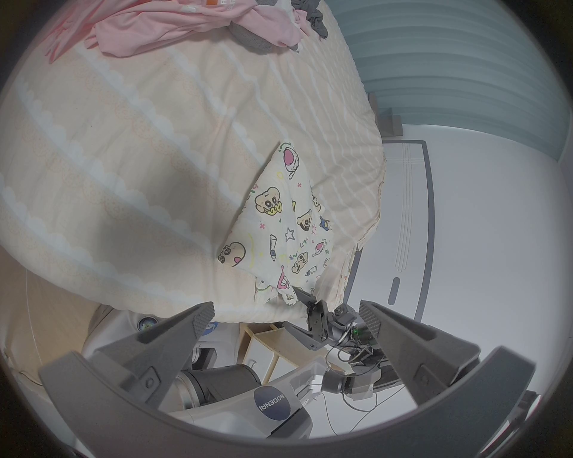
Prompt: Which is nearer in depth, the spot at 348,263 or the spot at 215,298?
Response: The spot at 215,298

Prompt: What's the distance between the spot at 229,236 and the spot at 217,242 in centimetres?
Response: 1.8 centimetres

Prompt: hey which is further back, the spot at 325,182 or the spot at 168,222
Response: The spot at 325,182

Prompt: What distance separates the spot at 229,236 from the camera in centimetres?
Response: 19.2 centimetres

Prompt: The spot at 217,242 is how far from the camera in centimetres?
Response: 18.7 centimetres

